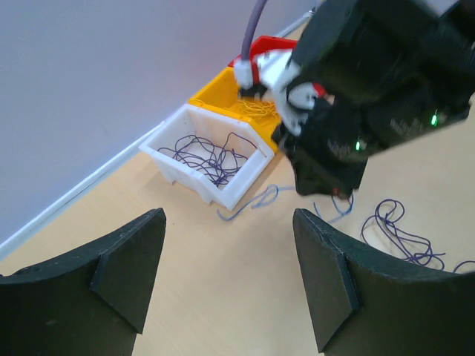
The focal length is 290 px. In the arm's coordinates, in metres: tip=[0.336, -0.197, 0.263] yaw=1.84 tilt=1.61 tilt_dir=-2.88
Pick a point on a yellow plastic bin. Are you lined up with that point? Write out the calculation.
Yellow plastic bin: at (218, 98)
Going straight down, the gripper lands at: (283, 334)
Offset right in the picture ~ -0.076 m
Offset up in the picture ~ 0.405 m
Picture right, in the arm's axes = (cos(yaw), sin(yaw)) = (cos(1.84), sin(1.84)) = (-0.266, 0.964)
Picture up, in the arm's axes = (-sin(yaw), cos(yaw)) = (-0.964, -0.266)
Move = offset right * picture right + offset up * picture up = -0.076 * (-0.266, 0.964) + 0.405 * (-0.964, -0.266) = (-0.370, -0.181) m
Goal = tip + move = (0.336, -0.197) + (-0.370, -0.181) = (-0.034, -0.378) m
Length of the move = sqrt((-0.370)**2 + (-0.181)**2) = 0.412 m
Lined up (within 0.02 m)? 0.412 >= 0.02, so no
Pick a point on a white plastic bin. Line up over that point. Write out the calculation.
White plastic bin: at (191, 120)
Going straight down, the gripper lands at: (283, 334)
Offset right in the picture ~ -0.121 m
Offset up in the picture ~ 0.343 m
Picture right, in the arm's axes = (cos(yaw), sin(yaw)) = (cos(1.84), sin(1.84)) = (-0.266, 0.964)
Picture up, in the arm's axes = (-sin(yaw), cos(yaw)) = (-0.964, -0.266)
Move = offset right * picture right + offset up * picture up = -0.121 * (-0.266, 0.964) + 0.343 * (-0.964, -0.266) = (-0.298, -0.208) m
Goal = tip + move = (0.336, -0.197) + (-0.298, -0.208) = (0.038, -0.405) m
Length of the move = sqrt((-0.298)**2 + (-0.208)**2) = 0.363 m
Already lined up (within 0.02 m)? 0.363 >= 0.02, so no
